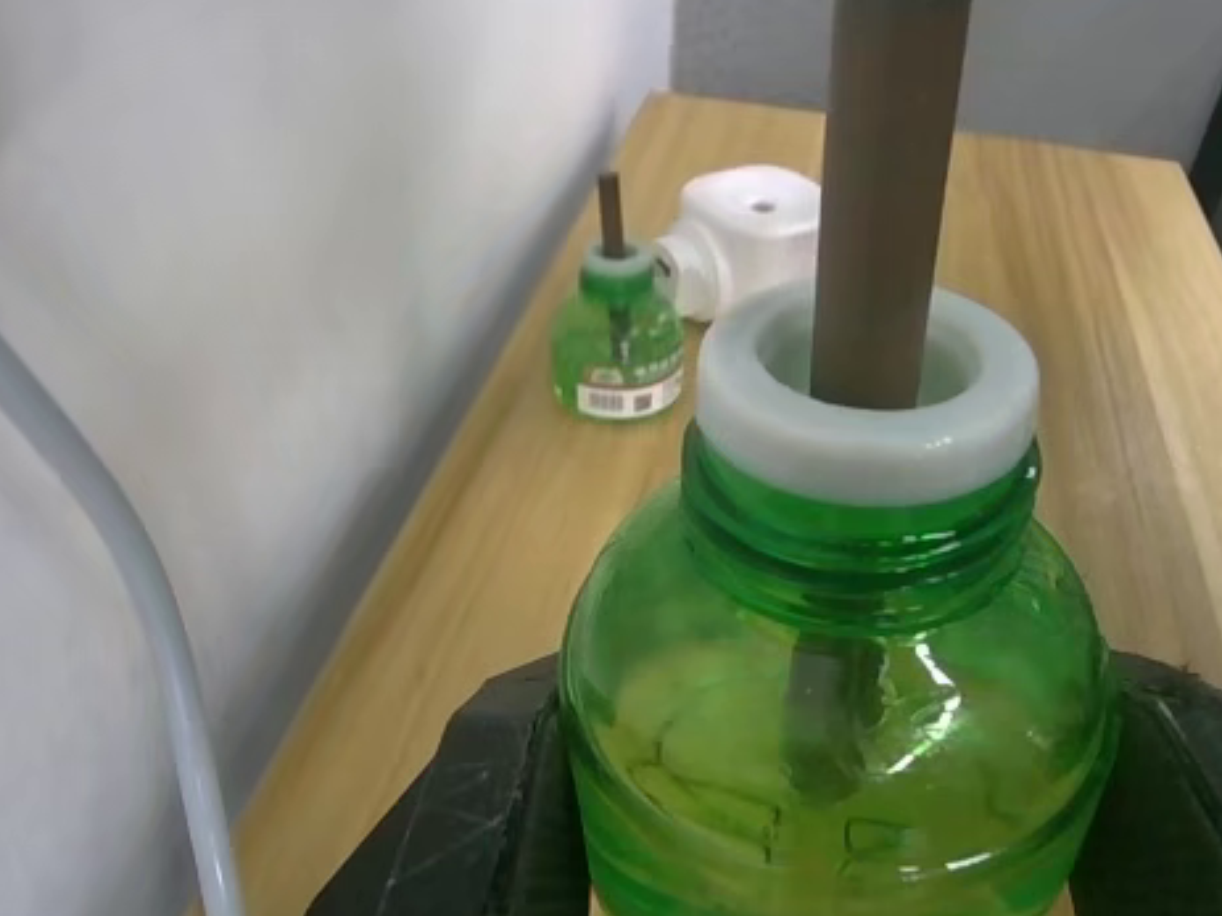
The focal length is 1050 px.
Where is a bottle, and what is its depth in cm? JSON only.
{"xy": [837, 714], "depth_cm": 7.0}
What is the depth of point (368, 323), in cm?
30.8
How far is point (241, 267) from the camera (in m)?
0.24
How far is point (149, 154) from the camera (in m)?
0.21
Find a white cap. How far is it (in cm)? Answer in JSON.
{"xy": [938, 450], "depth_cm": 6.1}
